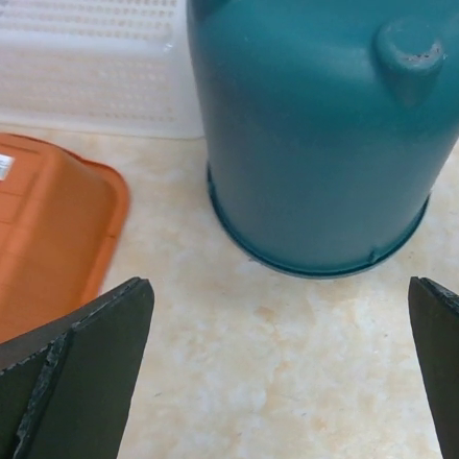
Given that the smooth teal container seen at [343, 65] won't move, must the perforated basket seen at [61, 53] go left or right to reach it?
right
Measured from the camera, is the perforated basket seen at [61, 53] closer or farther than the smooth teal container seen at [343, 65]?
farther
